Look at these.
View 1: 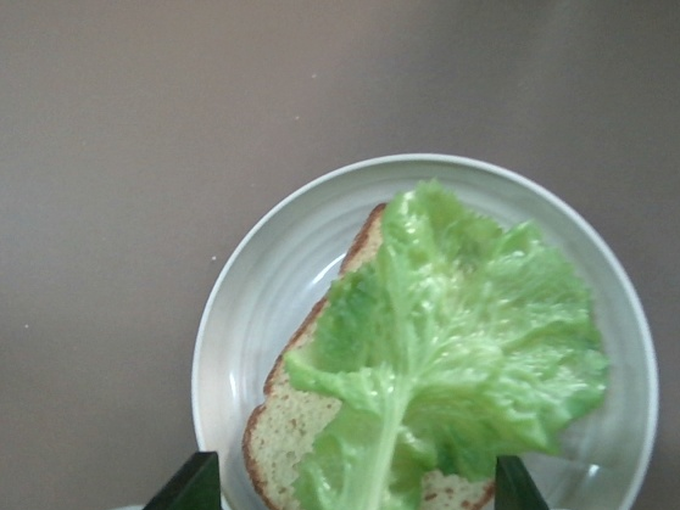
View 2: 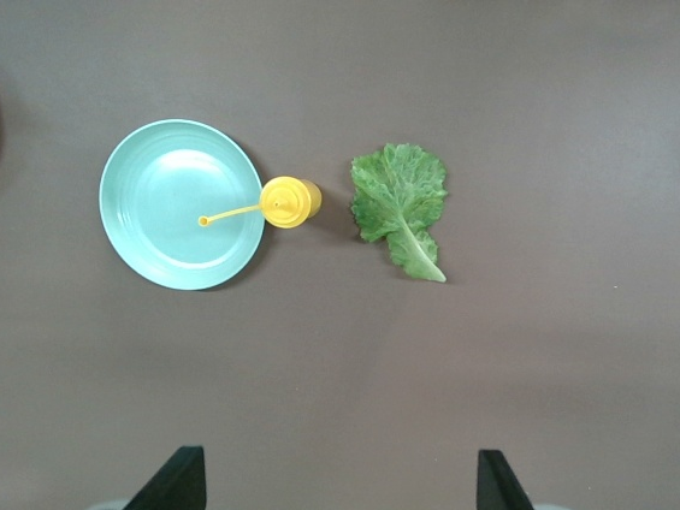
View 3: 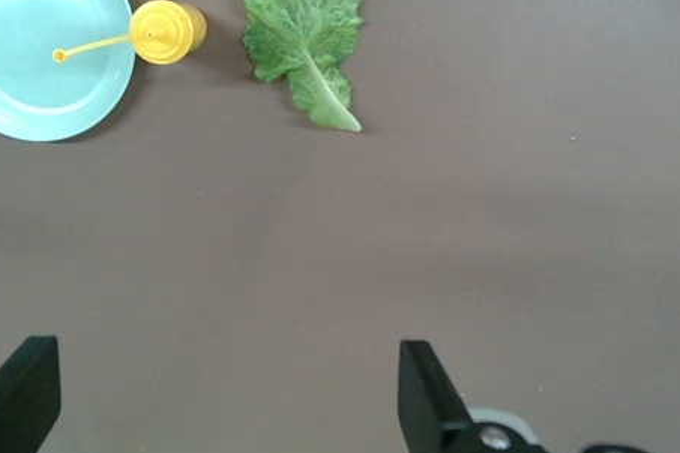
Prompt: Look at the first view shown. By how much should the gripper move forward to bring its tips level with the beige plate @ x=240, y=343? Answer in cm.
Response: The forward offset of the beige plate @ x=240, y=343 from the gripper's fingertips along the gripper's pointing direction is 7 centimetres.

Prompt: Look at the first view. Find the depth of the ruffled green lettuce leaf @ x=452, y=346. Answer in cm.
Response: The ruffled green lettuce leaf @ x=452, y=346 sits 18 centimetres from the camera.

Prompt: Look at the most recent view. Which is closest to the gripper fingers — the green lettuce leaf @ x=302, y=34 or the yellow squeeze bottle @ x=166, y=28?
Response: When the green lettuce leaf @ x=302, y=34 and the yellow squeeze bottle @ x=166, y=28 are compared by distance to the fingertips, the closer is the yellow squeeze bottle.

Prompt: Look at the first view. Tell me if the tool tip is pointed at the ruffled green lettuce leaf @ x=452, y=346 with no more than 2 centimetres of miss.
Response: no

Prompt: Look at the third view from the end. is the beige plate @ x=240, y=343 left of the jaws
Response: yes

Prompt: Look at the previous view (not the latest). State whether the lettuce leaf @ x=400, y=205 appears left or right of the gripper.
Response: Relative to the gripper, the lettuce leaf @ x=400, y=205 is on the right.

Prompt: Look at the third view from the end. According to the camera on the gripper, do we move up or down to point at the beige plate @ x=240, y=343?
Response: The gripper, to aim squarely at the beige plate @ x=240, y=343, must move in the image up.

